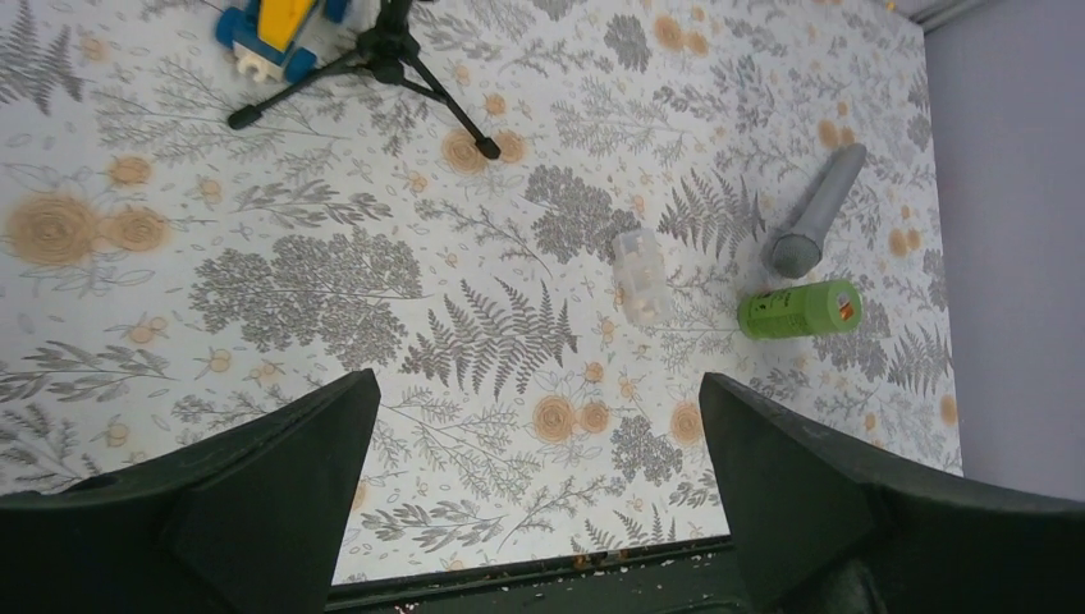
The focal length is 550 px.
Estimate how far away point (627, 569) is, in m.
0.486
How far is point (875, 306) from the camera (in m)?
0.702
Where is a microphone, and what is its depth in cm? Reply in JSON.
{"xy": [796, 250], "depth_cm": 58.8}
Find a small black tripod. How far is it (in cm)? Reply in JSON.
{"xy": [385, 45], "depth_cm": 37.4}
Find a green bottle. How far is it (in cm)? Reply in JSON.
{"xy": [819, 307], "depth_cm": 49.8}
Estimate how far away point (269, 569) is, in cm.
9.2
